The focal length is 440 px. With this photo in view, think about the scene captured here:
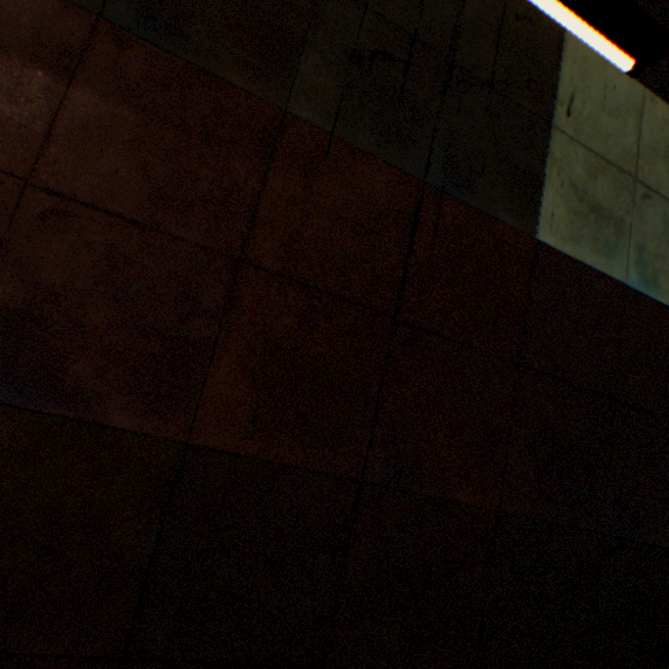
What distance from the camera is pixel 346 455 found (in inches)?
146

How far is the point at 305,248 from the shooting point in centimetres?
395

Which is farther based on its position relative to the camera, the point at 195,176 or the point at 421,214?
the point at 421,214

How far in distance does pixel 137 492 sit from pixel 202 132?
2.90 m

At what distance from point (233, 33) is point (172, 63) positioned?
0.66 m

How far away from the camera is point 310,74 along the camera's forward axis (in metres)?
4.31

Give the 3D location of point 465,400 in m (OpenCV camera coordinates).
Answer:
(1.31, 0.68, 4.26)

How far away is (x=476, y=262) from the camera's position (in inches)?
182

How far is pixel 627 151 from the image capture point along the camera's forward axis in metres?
5.91

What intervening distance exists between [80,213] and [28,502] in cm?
205

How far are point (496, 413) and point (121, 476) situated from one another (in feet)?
11.3

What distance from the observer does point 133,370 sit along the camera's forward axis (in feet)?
10.7

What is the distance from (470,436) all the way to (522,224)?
97.7 inches

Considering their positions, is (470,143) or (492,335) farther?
(470,143)

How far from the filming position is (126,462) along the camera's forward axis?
312 centimetres

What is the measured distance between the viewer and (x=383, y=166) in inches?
174

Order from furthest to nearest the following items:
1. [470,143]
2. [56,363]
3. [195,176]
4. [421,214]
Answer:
[470,143] → [421,214] → [195,176] → [56,363]

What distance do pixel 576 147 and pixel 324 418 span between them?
15.4 ft

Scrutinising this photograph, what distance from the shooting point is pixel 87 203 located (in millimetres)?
3379

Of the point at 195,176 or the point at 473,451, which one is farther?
the point at 473,451

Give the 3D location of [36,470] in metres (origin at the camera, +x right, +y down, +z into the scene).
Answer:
(-1.98, 0.92, 2.92)

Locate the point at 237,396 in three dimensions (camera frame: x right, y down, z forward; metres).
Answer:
(-0.76, 0.51, 3.49)

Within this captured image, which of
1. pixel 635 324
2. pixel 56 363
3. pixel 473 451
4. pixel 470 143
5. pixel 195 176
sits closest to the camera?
pixel 56 363
